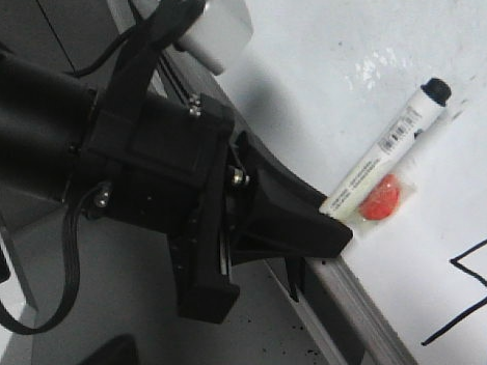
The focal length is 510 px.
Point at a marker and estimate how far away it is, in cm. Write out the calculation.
Position in the image: (425, 106)
Endpoints: (333, 217), (445, 82)
Span in pixels = sqrt((445 - 333)**2 + (217 - 82)**2) = 175 px
Actual span ~ 8.9 cm
Distance from the camera = focal length * actual span / span in pixels = 510 * 8.9 / 175 = 25.9 cm
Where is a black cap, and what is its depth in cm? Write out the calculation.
Position in the image: (436, 89)
Endpoints: (429, 82), (447, 99)
Span in pixels = sqrt((447 - 429)**2 + (99 - 82)**2) = 25 px
Actual span ~ 1.2 cm
Distance from the camera = focal length * actual span / span in pixels = 510 * 1.2 / 25 = 24.5 cm
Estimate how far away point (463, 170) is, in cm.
25.8
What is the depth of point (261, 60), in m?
0.344
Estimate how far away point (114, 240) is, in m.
1.302
